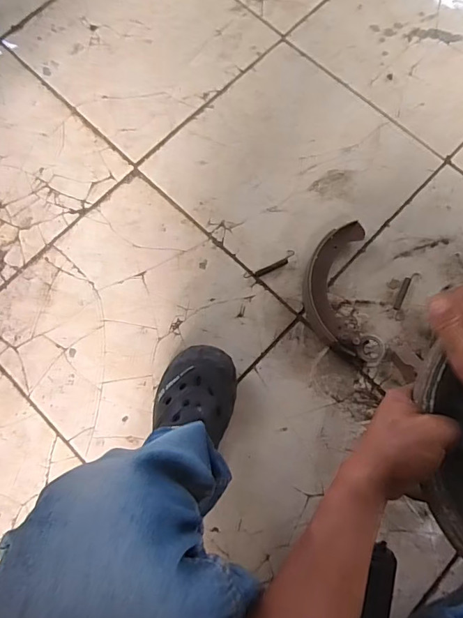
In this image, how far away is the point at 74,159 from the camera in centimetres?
82.2

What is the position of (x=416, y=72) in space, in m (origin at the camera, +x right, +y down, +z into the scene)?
(0.357, -0.456, 0.853)

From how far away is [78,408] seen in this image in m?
0.703

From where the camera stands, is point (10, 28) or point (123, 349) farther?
point (10, 28)

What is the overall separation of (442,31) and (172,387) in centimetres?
86.0

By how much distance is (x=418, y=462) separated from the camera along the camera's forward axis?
35.9 centimetres

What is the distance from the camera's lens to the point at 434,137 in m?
0.818

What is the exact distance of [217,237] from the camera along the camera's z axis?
30.51 inches

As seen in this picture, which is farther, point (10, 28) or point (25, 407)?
point (10, 28)

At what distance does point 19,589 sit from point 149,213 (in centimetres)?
65.1

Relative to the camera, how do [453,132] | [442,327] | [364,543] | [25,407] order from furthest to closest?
[453,132] > [25,407] > [442,327] > [364,543]

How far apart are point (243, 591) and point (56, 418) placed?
0.482 m

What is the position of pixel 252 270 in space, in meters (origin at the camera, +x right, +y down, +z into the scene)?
(0.036, -0.065, 0.756)

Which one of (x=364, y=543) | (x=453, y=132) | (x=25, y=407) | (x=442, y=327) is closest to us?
(x=364, y=543)

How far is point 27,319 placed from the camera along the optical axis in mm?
752

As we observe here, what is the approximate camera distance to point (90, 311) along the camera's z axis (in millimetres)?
749

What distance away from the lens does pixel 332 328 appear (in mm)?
703

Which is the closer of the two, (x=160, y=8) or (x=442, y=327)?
(x=442, y=327)

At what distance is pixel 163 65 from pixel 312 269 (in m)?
0.506

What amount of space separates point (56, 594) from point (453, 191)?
2.729ft

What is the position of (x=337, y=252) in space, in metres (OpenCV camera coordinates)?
(0.179, -0.094, 0.745)

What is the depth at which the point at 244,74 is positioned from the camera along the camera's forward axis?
2.802 feet

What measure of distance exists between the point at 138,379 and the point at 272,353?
221 millimetres
